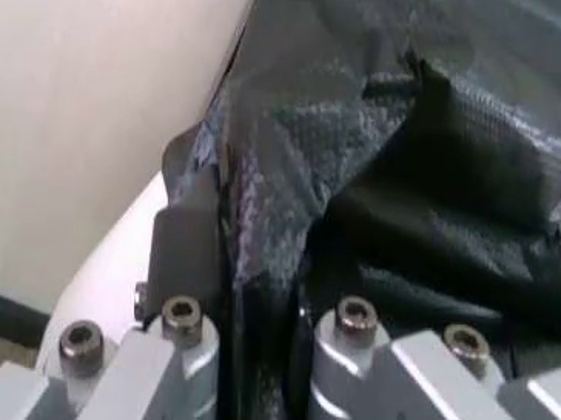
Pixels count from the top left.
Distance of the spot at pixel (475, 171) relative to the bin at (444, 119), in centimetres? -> 1.3 cm
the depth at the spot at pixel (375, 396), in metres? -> 0.083 m
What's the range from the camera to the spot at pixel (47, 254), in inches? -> 18.1 in
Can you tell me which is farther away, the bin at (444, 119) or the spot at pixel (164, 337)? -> The bin at (444, 119)
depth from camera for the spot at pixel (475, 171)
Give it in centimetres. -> 12.6 cm
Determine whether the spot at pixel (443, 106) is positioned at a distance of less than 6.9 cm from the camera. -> Nope
